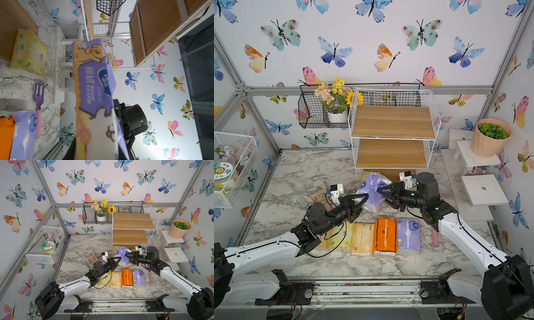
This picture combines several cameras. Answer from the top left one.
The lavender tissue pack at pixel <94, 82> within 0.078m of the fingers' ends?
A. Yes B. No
A. Yes
